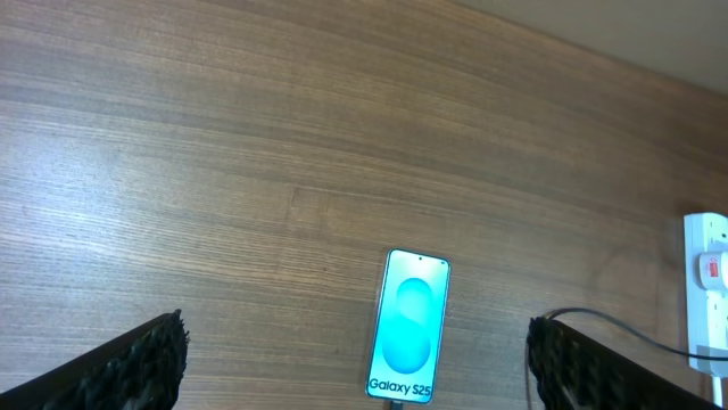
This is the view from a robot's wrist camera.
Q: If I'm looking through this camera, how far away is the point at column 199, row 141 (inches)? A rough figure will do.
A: 14
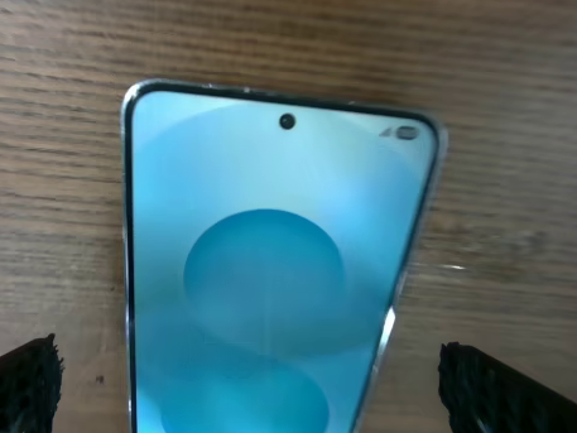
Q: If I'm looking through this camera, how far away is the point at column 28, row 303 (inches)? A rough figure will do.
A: 4
